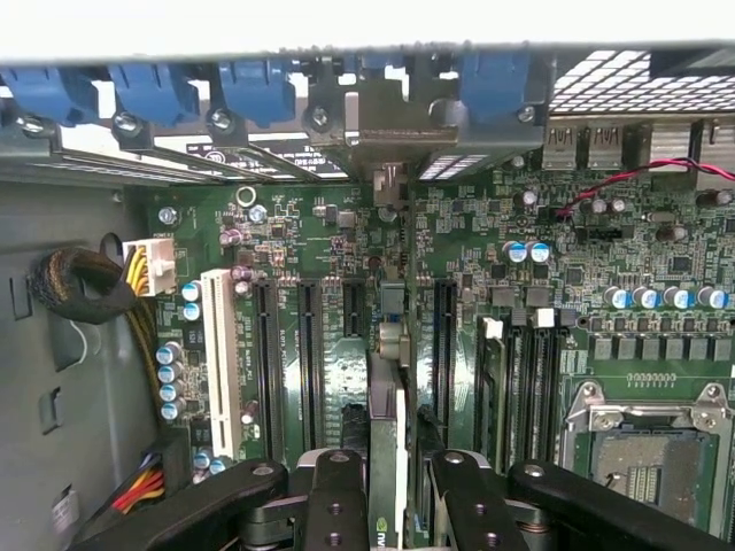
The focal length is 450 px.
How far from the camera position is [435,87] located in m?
0.089

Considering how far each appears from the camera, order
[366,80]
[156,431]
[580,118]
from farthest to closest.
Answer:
1. [156,431]
2. [580,118]
3. [366,80]

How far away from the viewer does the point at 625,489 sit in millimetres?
212

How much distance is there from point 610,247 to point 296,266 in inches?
5.50

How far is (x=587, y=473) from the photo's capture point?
0.212 meters

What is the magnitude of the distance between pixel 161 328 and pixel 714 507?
27.6 centimetres

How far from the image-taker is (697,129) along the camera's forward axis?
16.2cm

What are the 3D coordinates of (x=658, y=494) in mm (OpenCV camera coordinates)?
(139, 101, 212)

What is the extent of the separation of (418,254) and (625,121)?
9.4 centimetres

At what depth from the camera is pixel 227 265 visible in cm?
20.8

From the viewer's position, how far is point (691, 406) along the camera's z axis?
0.205m

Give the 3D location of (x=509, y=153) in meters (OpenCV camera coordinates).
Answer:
(0.031, -0.028, 0.099)

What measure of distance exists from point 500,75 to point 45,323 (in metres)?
0.164

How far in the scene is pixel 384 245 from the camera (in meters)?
0.203

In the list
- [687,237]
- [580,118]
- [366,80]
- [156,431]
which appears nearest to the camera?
[366,80]

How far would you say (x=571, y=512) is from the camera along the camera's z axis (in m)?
0.086

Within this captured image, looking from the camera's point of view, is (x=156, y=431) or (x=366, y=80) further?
(x=156, y=431)

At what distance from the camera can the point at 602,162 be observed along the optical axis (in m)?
0.179

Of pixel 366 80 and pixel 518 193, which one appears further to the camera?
pixel 518 193

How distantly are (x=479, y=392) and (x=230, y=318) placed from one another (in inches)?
4.69

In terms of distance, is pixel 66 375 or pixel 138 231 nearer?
pixel 66 375

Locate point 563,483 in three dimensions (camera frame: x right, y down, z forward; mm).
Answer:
(40, 42, 92)

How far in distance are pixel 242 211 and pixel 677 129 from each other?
0.576 feet
